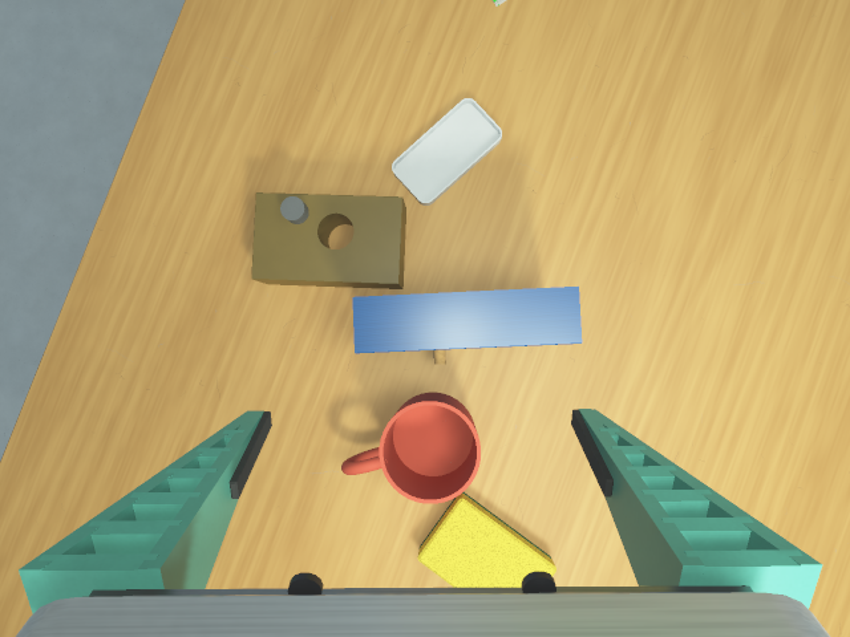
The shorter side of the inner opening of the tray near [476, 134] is 4.6 cm.
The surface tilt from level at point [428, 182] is 0°.
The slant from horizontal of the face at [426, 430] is 0°.
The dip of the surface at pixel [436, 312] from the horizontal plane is 0°.
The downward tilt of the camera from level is 86°.
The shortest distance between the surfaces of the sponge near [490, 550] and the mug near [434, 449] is 1.6 cm.
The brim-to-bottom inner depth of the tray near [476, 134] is 0.8 cm.
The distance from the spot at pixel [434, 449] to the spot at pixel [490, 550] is 9.3 cm.
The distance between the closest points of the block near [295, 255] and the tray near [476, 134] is 1.2 cm.
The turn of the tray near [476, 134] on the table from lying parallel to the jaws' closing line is 42°.
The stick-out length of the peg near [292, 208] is 1.5 cm.
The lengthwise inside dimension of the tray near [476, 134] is 9.2 cm.
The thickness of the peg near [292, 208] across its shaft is 1.9 cm.
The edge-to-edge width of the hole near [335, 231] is 3.0 cm.
